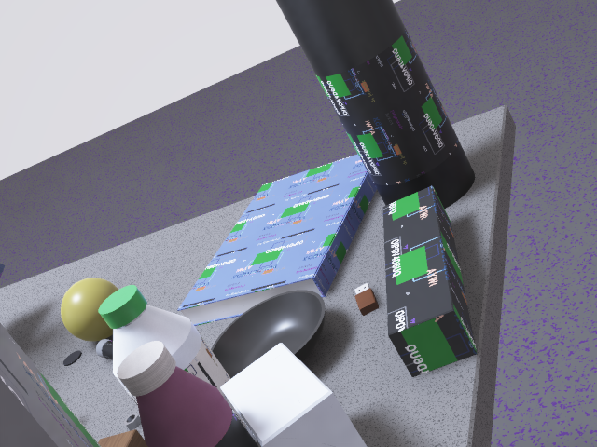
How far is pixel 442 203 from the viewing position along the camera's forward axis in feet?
2.43

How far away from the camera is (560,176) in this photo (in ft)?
7.49

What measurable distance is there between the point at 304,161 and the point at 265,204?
2510 mm

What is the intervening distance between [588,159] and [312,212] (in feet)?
5.47

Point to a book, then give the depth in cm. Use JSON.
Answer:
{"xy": [284, 241], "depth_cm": 79.9}

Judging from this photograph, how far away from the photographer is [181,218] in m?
3.57

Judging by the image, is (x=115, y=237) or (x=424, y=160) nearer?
(x=424, y=160)

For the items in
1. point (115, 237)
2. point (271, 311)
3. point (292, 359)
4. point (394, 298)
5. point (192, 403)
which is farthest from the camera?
point (115, 237)

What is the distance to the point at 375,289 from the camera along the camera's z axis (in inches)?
26.95

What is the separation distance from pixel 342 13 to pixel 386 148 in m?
0.12

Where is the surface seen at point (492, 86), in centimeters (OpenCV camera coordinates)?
(72.6, -51.6, 308.4)

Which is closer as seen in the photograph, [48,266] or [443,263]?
[443,263]

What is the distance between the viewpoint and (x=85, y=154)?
5736mm

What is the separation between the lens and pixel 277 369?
1.669 feet

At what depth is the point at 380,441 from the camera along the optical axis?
524 millimetres

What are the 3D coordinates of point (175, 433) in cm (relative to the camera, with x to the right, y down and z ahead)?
(-6.7, 11.4, 44.6)

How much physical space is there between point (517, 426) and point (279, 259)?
38.72 inches

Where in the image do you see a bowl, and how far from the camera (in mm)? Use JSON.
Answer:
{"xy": [271, 329], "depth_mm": 697}

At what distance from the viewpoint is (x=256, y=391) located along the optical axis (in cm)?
49.9
